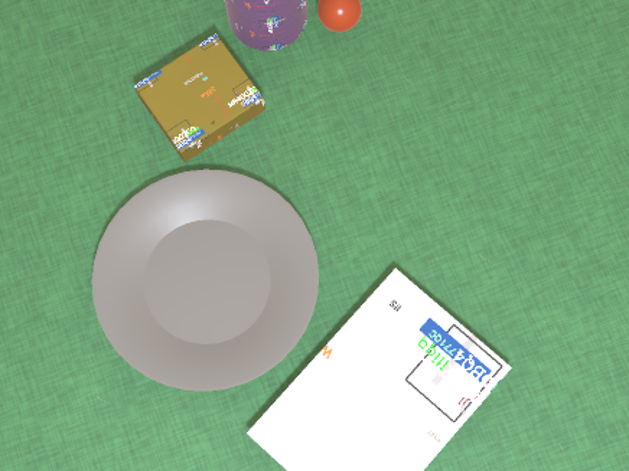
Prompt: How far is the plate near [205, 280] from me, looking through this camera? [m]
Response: 0.968

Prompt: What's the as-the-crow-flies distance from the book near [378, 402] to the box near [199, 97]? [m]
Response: 0.306

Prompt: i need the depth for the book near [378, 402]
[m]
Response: 0.923

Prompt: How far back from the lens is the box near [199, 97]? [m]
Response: 0.983

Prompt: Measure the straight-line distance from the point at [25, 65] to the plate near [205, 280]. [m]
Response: 0.261

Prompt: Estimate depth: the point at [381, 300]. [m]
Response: 0.945

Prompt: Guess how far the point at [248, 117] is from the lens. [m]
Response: 0.999

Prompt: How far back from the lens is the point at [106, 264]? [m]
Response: 0.961

